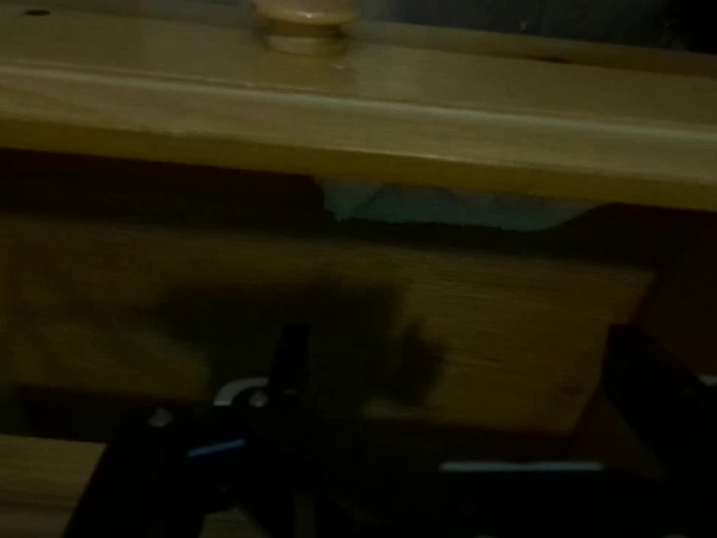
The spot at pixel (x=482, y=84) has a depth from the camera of 0.212 m.
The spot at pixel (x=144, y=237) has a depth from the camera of 0.362 m.
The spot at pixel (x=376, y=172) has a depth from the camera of 0.178 m.
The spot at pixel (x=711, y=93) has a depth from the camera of 0.233 m.
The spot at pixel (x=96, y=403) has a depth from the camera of 0.458 m.
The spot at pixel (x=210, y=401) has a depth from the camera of 0.450 m.
